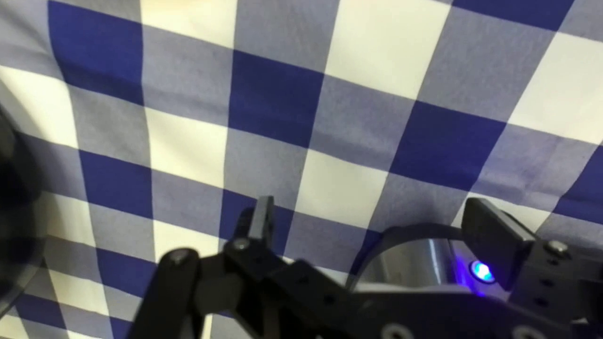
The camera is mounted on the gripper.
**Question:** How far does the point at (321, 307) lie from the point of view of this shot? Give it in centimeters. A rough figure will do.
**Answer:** 8 centimeters

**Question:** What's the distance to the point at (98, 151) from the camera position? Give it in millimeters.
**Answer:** 206 millimeters

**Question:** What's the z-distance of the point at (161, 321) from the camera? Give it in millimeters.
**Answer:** 83 millimeters

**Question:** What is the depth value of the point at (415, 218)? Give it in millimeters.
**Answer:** 202 millimeters

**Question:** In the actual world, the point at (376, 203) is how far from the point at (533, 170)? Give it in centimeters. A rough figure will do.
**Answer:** 8 centimeters

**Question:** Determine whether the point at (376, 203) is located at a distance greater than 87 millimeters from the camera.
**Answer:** Yes

